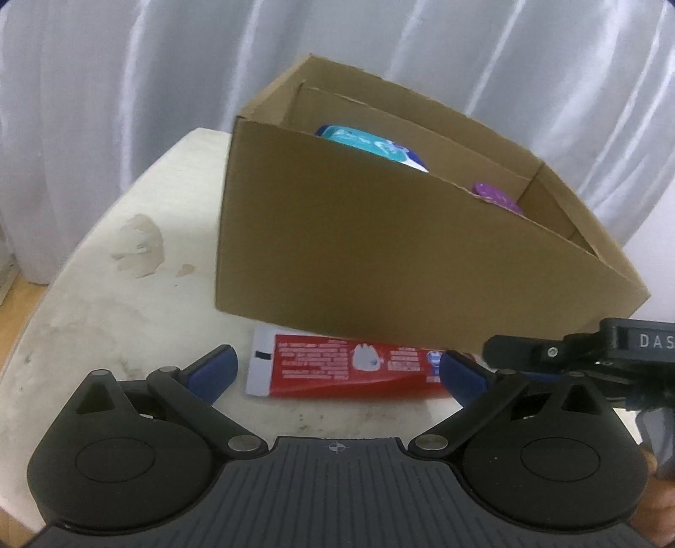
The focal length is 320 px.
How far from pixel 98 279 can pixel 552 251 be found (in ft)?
0.800

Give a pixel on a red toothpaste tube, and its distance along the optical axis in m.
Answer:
(350, 371), 0.152 m

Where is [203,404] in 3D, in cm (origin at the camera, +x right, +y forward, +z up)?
(-3.6, 7.6, -3.2)

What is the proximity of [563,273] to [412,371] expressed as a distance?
97 mm

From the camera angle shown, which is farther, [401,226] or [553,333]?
[553,333]

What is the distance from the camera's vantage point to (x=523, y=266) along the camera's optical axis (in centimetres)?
12.6

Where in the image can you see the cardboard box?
(379, 253)

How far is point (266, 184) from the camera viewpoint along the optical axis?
103 mm

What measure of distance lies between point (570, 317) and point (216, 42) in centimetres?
48.6

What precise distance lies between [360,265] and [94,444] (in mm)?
113

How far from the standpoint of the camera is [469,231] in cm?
11.4

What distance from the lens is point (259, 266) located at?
13.1 centimetres

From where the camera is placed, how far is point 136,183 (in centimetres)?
20.8

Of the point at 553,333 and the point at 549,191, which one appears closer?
the point at 553,333

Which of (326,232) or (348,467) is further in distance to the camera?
(326,232)

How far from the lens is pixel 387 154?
0.738 feet

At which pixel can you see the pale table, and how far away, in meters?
[105, 303], 0.141 meters

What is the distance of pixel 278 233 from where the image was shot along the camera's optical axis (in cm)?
11.8

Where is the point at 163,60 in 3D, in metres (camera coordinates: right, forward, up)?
(-0.226, 0.281, 0.297)

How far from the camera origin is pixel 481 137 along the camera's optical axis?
27.4 cm
